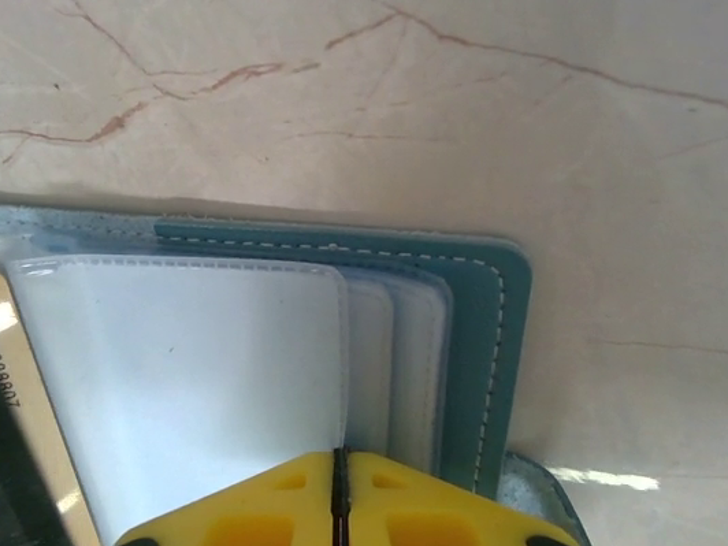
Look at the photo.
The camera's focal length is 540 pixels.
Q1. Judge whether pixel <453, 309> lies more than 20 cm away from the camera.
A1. no

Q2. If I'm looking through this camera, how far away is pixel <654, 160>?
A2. about 7.0 cm

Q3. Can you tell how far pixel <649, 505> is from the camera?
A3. about 9.6 cm

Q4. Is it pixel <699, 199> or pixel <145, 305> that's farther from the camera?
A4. pixel <145, 305>

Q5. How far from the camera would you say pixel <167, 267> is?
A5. about 8.8 cm

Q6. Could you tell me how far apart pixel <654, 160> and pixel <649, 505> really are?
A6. about 6.2 cm

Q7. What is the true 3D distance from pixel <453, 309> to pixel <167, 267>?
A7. about 4.7 cm

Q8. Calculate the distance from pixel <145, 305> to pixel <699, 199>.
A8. about 8.5 cm

